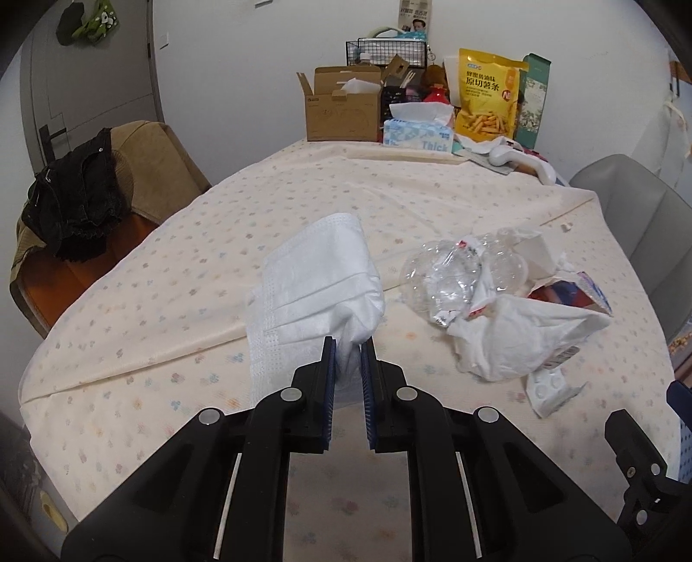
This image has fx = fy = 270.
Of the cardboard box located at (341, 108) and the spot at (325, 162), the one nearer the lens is the spot at (325, 162).
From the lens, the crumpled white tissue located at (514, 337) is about 12.9 cm away.
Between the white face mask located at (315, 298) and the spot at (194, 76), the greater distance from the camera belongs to the spot at (194, 76).
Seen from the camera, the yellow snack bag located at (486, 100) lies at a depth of 54.2 cm.
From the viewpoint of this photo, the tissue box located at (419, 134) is 44.3 cm away.
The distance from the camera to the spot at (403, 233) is 26.4 cm.
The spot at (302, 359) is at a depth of 12.6 cm.
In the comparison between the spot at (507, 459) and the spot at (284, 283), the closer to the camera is the spot at (507, 459).
